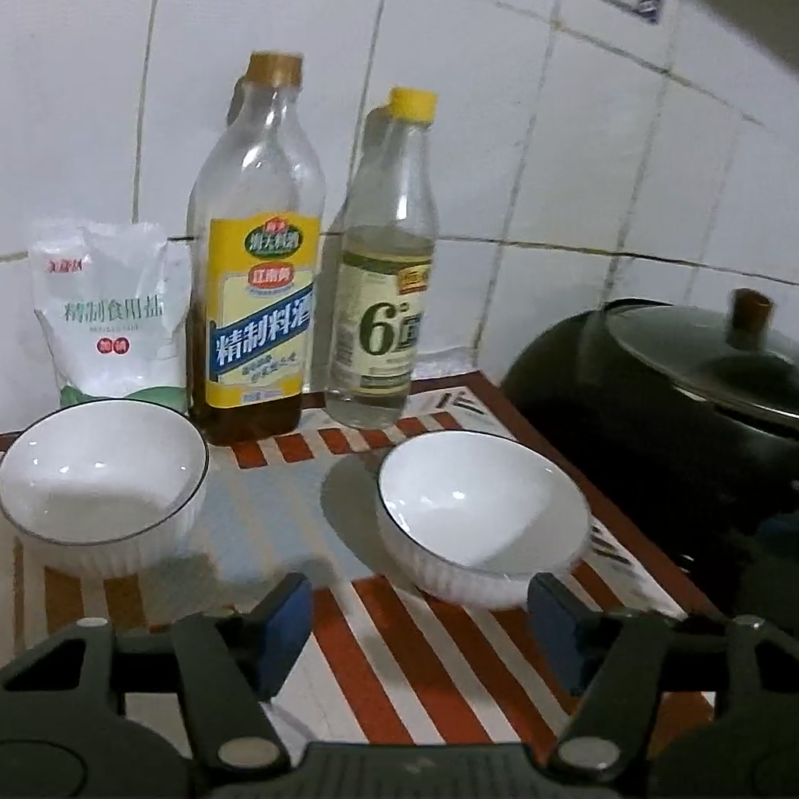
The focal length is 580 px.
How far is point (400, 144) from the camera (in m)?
0.348
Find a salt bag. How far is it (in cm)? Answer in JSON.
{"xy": [114, 313], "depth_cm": 33.8}
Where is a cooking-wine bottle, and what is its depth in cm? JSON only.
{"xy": [258, 282], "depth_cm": 33.8}
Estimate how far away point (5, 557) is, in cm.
27.1
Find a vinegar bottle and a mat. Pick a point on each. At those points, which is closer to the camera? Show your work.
Vinegar bottle: at (386, 282), depth ≈ 37.8 cm
Mat: at (401, 670), depth ≈ 27.6 cm
Compare the depths: 27.6 < 37.8
Closer: mat
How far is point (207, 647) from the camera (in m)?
0.086
